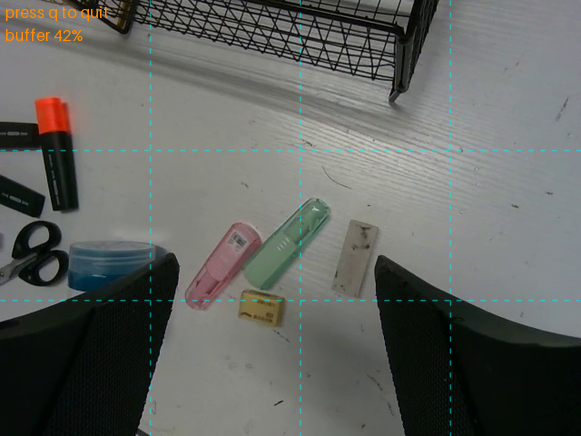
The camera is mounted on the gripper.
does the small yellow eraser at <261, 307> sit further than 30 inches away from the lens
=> No.
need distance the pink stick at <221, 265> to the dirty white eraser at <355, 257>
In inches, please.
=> 4.2 inches.
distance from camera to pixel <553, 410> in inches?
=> 2.1 inches.
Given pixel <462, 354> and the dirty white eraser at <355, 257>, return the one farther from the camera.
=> The dirty white eraser at <355, 257>.
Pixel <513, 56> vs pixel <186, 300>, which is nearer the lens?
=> Pixel <513, 56>.
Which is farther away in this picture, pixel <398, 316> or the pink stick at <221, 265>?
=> The pink stick at <221, 265>.
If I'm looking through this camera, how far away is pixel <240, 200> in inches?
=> 11.5 inches.
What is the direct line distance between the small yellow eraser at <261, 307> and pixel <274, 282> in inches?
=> 0.9 inches.
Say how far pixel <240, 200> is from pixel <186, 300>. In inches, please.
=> 3.9 inches.
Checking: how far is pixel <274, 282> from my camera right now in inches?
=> 11.2 inches.
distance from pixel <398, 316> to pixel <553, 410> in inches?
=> 2.5 inches.
